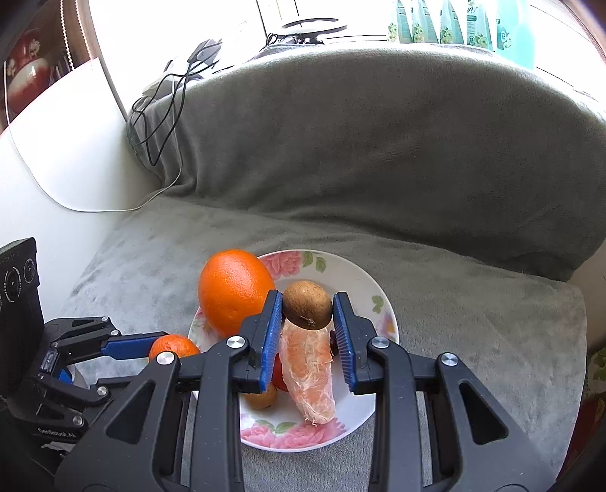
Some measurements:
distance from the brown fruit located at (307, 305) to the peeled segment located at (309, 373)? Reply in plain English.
Straight-line distance, the brown fruit located at (307, 305) to the peeled segment located at (309, 373): 5.3 cm.
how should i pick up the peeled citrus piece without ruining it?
hold it very gently from the sides so you don't squash it and squeeze out the juice.
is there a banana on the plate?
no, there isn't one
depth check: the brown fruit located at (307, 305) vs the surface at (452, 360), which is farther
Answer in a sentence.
Ranking the brown fruit located at (307, 305) and the surface at (452, 360) by depth, the farther comes out as the brown fruit located at (307, 305).
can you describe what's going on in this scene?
a black robot gripper with blue-lined fingers is holding a round brown item above a floral plate of fruit. the plate sits on a soft grey cloth, with another robot arm reaching in from the left. there are some cables and a row of bluish-green items along the back.
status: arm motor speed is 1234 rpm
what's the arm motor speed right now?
1234 rpm
